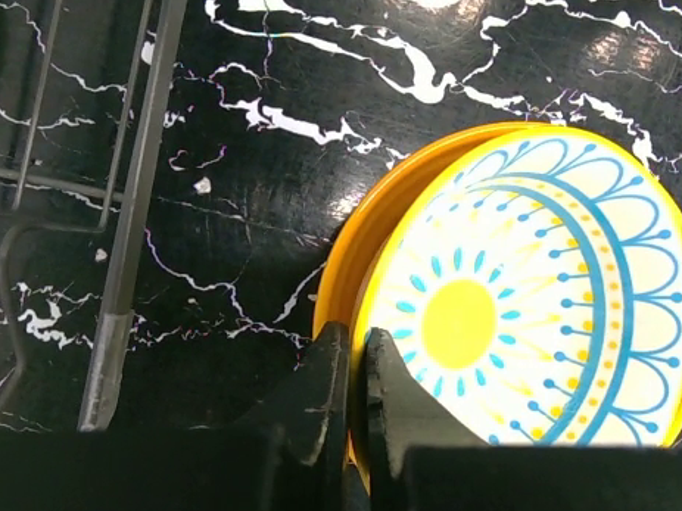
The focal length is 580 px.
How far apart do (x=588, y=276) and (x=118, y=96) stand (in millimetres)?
190

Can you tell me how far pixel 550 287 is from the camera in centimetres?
19.1

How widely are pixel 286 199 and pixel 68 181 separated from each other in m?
0.086

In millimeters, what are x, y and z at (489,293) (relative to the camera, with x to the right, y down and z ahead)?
(51, 13, 195)

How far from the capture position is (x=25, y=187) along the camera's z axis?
23.1 centimetres

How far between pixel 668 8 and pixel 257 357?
23.4 centimetres

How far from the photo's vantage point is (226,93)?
23.5cm

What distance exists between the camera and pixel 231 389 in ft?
0.770

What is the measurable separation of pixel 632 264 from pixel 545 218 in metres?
0.031

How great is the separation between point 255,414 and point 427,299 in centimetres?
11.2

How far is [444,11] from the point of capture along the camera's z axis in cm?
24.0

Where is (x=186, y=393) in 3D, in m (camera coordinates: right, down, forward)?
(-0.062, 0.056, 0.234)

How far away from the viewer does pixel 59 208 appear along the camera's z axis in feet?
0.759

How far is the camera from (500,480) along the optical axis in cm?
4.0

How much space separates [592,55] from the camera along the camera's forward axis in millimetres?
244

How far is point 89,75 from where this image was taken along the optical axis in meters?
0.232

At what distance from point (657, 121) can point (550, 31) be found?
62 mm

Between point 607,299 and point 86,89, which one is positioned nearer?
point 607,299

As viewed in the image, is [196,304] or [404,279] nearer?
[404,279]

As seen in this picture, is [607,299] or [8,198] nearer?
[607,299]

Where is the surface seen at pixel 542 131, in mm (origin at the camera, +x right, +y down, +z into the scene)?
(55, -34, 154)
